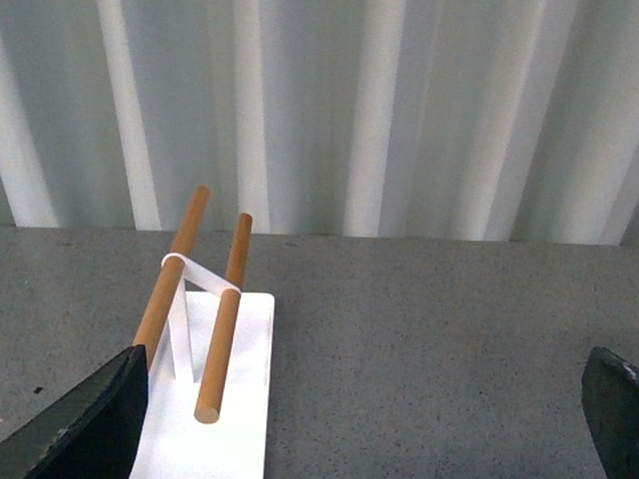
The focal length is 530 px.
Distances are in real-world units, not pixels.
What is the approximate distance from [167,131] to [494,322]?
43.1 cm

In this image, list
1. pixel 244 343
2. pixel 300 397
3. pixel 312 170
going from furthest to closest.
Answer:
1. pixel 312 170
2. pixel 244 343
3. pixel 300 397

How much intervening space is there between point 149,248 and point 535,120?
48.9cm

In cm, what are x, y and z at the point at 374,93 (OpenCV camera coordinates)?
(6.2, -16.4, 60.4)

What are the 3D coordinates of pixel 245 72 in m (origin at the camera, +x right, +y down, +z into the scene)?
(-0.081, -0.183, 0.587)

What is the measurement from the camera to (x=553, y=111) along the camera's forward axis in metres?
0.639

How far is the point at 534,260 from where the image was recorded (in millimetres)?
686

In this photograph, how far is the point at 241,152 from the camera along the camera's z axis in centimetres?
64.4

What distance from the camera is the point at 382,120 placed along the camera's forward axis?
2.025 feet

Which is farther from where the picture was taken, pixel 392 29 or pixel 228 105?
pixel 228 105

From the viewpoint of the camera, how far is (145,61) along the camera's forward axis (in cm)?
57.7

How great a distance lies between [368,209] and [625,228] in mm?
352

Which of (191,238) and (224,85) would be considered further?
(224,85)

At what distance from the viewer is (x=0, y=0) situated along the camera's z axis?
0.541 m

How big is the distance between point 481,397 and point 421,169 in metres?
0.306

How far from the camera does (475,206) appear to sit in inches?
27.08

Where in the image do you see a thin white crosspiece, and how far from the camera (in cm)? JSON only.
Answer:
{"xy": [201, 276], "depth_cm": 39.9}

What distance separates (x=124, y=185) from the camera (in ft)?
2.220
